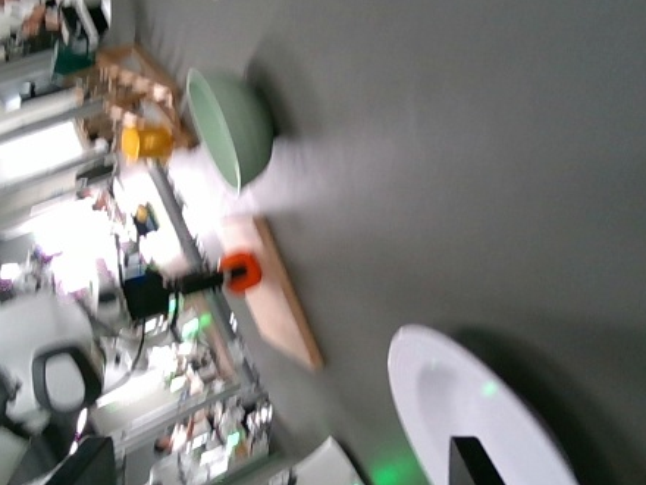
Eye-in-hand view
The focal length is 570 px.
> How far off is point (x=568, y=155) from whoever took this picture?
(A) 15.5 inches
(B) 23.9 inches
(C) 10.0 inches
(C) 10.0 inches
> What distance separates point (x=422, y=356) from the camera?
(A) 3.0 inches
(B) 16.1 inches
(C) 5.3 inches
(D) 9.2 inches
(B) 16.1 inches
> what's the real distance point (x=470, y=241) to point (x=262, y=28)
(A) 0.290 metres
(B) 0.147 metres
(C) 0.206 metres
(A) 0.290 metres
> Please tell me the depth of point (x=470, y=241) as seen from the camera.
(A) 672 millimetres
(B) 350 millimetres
(B) 350 millimetres
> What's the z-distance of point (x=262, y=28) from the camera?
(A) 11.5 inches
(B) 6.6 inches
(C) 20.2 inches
(C) 20.2 inches
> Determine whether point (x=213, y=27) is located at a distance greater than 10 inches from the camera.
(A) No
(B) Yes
(B) Yes
